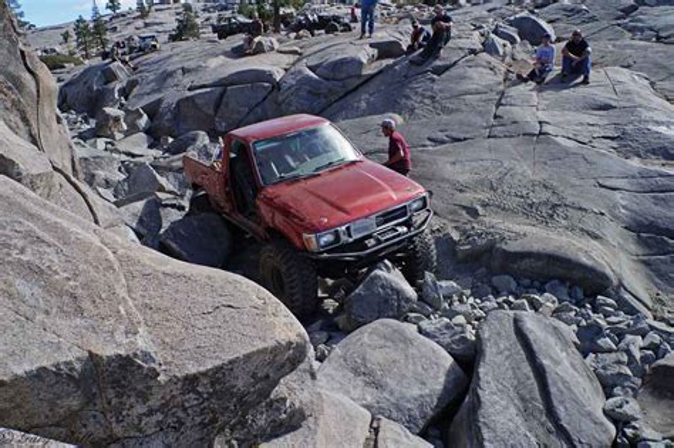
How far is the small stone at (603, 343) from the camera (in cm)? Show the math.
Opposite edges: (593, 347), (617, 347)
Physical span: about 24.4 cm
Apparent span = 617 - 593 = 24 px
Focal length: about 650 px
Distance = focal length * physical span / apparent span = 650 * 24.4 / 24 = 660.8 cm
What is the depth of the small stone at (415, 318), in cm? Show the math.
Opposite edges: (402, 319), (427, 319)
Physical span: about 26.6 cm
Apparent span = 427 - 402 = 25 px
Distance = focal length * physical span / apparent span = 650 * 26.6 / 25 = 691.6 cm
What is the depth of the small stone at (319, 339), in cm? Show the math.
Opposite edges: (310, 340), (328, 333)
Physical span: about 21.2 cm
Apparent span = sqrt((328 - 310)^2 + (340 - 333)^2) = 19 px
Distance = focal length * physical span / apparent span = 650 * 21.2 / 19 = 725.3 cm
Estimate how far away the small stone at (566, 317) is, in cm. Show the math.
Opposite edges: (553, 317), (581, 317)
Physical span: about 30.8 cm
Apparent span = 581 - 553 = 28 px
Distance = focal length * physical span / apparent span = 650 * 30.8 / 28 = 715.0 cm
